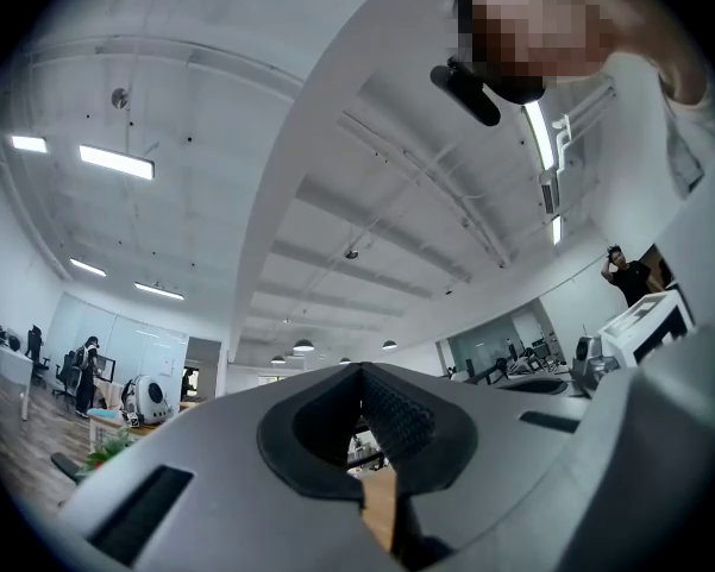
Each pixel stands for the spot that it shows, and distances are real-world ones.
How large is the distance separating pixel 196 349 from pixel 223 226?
3633mm

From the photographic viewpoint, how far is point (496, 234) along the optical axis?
11.216 ft

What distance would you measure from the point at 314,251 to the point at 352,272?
1084 millimetres

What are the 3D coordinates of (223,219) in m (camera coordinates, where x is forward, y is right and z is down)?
(2.617, -2.375, -1.154)

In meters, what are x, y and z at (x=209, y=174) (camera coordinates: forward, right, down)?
(1.901, -2.158, -1.604)

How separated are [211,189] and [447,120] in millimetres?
3472

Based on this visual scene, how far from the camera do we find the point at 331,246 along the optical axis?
3.622 m

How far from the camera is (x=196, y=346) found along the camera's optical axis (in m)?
3.883

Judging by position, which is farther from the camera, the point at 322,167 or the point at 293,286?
the point at 293,286

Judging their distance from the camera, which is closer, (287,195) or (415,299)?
(287,195)

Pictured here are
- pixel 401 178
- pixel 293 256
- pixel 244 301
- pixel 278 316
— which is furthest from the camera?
pixel 278 316

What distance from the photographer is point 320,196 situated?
2.590m

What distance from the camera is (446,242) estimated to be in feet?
12.425

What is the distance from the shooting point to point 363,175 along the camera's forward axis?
7.709 ft

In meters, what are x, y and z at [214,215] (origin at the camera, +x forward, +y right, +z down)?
(2.511, -2.487, -1.197)

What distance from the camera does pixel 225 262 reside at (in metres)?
3.511

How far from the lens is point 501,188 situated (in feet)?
7.791

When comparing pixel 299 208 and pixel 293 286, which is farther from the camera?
pixel 293 286

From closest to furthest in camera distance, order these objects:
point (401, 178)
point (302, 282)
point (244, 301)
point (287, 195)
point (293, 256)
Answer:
point (287, 195), point (244, 301), point (401, 178), point (293, 256), point (302, 282)

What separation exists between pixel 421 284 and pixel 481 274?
2.003m

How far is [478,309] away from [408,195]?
4320mm

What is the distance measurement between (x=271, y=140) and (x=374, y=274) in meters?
3.644

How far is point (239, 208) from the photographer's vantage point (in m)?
2.516
